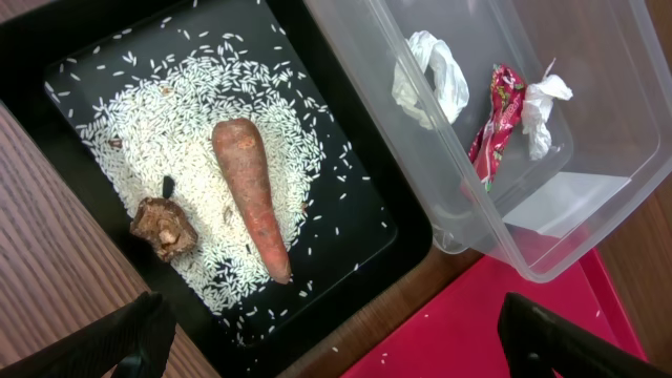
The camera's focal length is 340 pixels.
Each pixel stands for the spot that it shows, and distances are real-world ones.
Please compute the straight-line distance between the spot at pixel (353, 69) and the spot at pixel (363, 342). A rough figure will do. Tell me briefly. Looks like 23cm.
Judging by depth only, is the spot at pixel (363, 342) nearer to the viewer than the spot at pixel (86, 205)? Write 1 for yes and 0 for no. 0
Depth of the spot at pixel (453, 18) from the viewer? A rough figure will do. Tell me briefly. Approximately 31cm.
